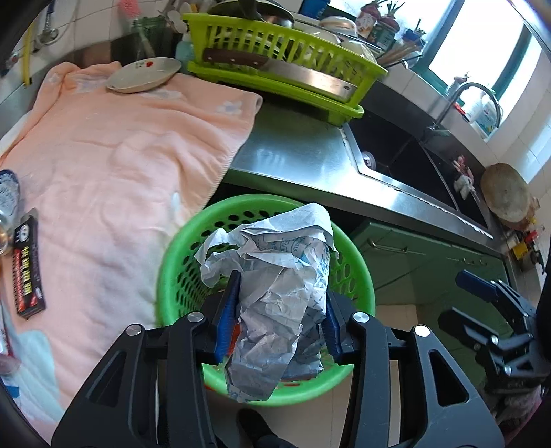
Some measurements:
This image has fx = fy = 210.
range to the lime dish rack at 275,62: 0.304 m
camera depth of the plate at 144,74: 0.337 m
greater camera distance (the steel counter at 293,151, the pink towel at 114,165): the steel counter
the lime dish rack at 275,62 to the crumpled pale blue-grey paper wrapper at 275,275 dist: 0.378 m
the crumpled pale blue-grey paper wrapper at 275,275 z-depth: 0.090 m
